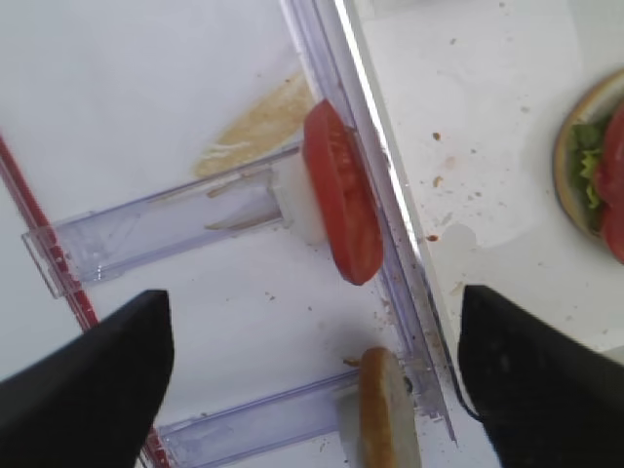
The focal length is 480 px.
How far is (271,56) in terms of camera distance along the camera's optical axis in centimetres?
23.3

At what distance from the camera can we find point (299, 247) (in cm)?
25.9

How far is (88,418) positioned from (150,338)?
2.7cm

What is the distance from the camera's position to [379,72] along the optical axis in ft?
0.770

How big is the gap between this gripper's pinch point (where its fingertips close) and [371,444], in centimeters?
10.7

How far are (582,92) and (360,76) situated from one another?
0.110 m

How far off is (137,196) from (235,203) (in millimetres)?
50

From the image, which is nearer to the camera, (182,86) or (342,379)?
(182,86)

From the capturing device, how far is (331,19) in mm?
228

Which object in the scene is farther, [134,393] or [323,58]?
[323,58]

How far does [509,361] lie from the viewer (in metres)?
0.095

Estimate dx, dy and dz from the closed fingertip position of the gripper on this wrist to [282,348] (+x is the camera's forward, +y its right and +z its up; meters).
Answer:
(0.155, -0.019, -0.051)

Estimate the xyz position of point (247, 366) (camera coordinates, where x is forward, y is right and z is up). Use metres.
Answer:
(0.279, -0.038, -0.090)

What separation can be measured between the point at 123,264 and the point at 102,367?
7.33 inches

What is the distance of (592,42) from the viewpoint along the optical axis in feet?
0.762

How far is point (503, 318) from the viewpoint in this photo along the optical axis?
9.7cm

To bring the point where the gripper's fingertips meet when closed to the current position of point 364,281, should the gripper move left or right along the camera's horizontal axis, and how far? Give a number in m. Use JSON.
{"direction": "right", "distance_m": 0.023}

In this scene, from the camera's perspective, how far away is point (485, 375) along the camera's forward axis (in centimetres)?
10.6

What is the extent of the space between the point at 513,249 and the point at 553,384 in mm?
194

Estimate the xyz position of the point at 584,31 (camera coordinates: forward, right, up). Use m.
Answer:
(0.231, 0.130, 0.086)

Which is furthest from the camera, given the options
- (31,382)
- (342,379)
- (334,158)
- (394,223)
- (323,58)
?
(342,379)

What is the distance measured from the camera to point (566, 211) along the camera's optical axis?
25.0 cm

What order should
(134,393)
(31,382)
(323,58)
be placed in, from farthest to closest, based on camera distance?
(323,58)
(134,393)
(31,382)

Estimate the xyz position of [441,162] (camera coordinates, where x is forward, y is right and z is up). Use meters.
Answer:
(0.247, 0.066, 0.026)

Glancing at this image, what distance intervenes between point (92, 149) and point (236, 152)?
0.237ft

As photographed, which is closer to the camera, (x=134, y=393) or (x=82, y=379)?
(x=82, y=379)

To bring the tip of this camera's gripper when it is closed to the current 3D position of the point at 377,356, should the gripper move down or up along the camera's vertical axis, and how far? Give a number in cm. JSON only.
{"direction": "down", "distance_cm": 4.4}
